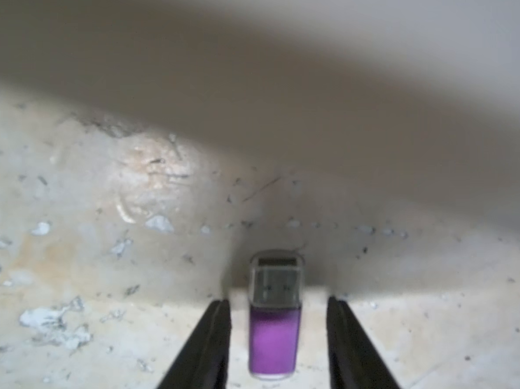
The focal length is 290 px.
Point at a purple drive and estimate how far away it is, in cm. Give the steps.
Position in the image: (275, 287)
Opposite edges: (249, 312), (300, 316)
Apparent size = sqrt((300 - 249)^2 + (316 - 312)^2) = 51 px
Actual size ≈ 1.6 cm
Distance = focal length * actual size / apparent size = 290 * 1.6 / 51 = 9.1 cm
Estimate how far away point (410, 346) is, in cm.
11.2
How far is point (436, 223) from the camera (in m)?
0.089
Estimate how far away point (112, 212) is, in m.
0.084
